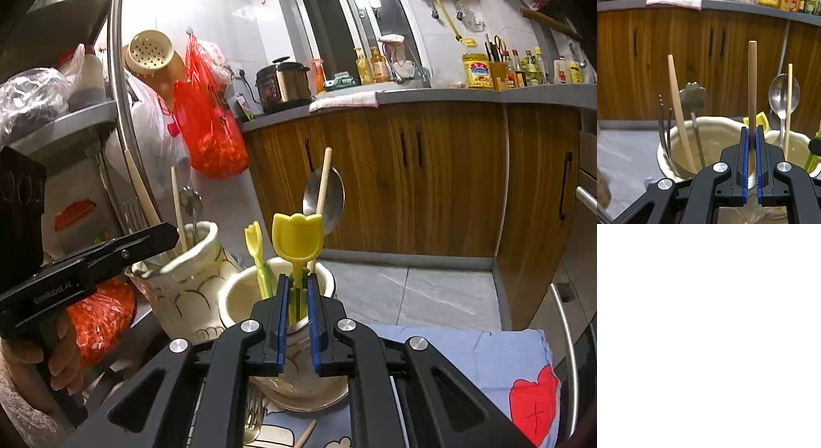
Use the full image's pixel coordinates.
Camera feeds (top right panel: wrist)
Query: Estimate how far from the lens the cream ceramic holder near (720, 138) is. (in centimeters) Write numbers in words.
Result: sixteen centimetres
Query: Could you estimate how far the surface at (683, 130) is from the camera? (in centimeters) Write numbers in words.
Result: fifteen centimetres
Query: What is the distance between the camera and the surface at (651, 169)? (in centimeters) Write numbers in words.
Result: ninety centimetres
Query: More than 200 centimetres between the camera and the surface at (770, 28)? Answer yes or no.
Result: no
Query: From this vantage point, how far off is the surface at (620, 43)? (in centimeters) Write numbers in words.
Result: eighty-one centimetres
